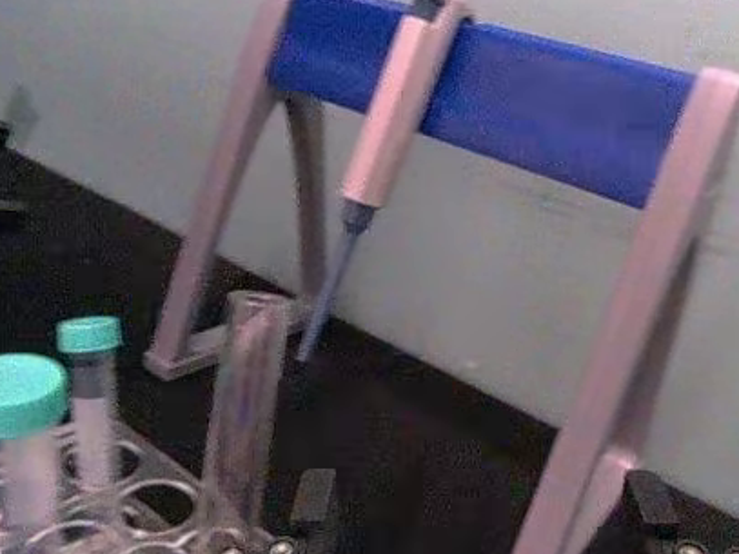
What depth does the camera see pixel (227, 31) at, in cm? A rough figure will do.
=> Somewhere near 65 centimeters.
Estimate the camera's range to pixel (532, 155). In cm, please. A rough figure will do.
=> Close to 36 centimeters.
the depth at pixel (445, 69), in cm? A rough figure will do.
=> Looks like 39 centimeters.
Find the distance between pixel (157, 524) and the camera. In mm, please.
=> 329 millimeters, roughly.
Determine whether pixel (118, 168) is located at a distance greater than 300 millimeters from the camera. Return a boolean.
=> true
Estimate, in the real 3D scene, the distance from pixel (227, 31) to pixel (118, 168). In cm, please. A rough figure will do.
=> Around 22 centimeters, point to point.
